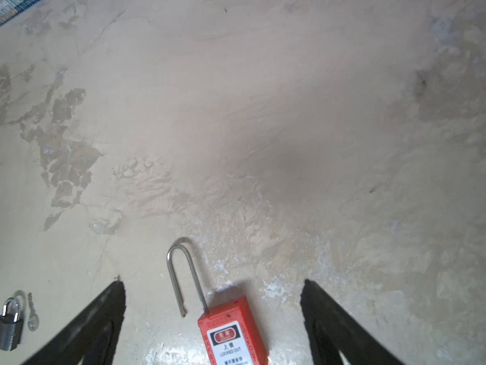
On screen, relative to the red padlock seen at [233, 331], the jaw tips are higher.
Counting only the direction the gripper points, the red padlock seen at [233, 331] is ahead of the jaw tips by 1.1 in.
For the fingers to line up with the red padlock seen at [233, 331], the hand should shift 0.6 in to the right.
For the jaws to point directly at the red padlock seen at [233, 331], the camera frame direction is down.
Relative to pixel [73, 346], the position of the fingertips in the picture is higher.
